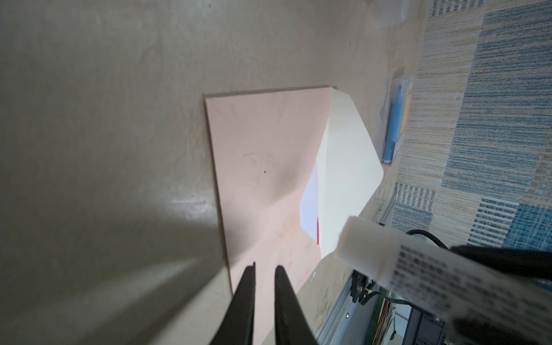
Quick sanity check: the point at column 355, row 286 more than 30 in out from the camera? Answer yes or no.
No
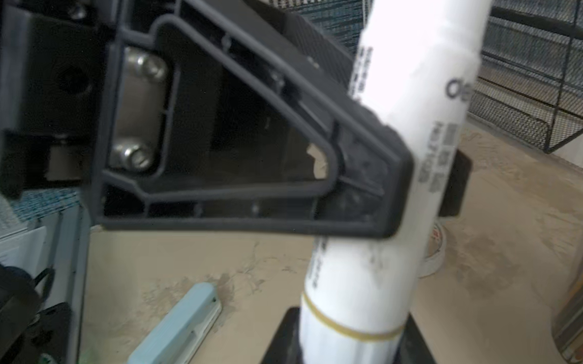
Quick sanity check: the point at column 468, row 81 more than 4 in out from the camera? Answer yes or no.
No
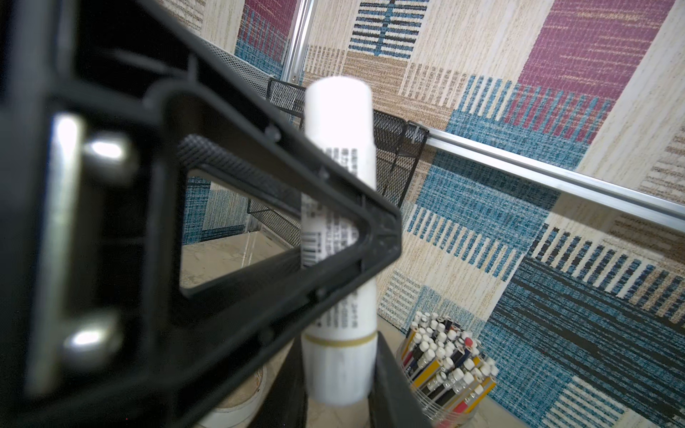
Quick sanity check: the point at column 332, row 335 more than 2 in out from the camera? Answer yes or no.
Yes
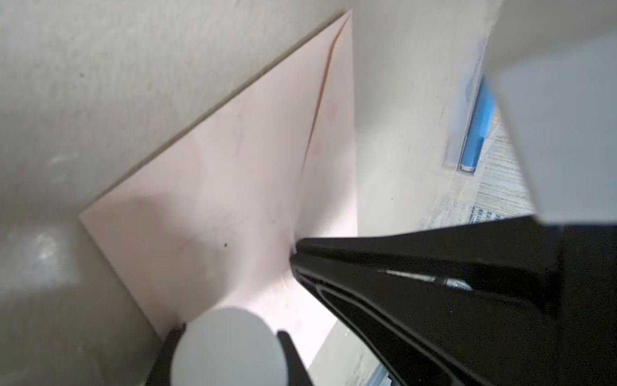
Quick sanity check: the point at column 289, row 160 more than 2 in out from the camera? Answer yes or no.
Yes
